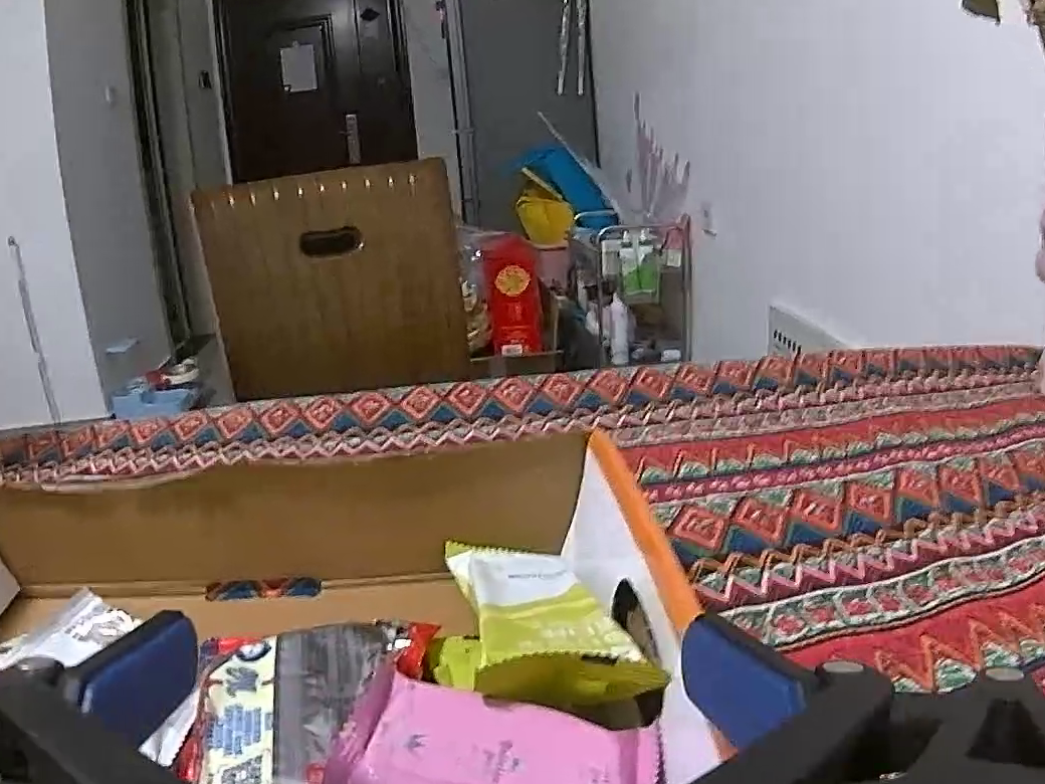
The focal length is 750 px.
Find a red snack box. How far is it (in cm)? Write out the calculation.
Position in the image: (509, 259)
Edge pixels: (507, 237), (519, 355)
Span in pixels = √((519 − 507)² + (355 − 237)²) = 119 px
Actual span ≈ 29.6 cm
Depth = focal length × actual span ÷ span in pixels = 750 × 29.6 ÷ 119 = 186.6 cm
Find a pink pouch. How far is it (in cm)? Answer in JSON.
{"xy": [420, 754], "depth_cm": 18.6}
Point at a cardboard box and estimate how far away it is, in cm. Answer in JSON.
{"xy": [365, 527], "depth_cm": 34.1}
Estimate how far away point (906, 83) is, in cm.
81.3
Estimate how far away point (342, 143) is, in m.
4.43
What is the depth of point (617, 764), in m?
0.18
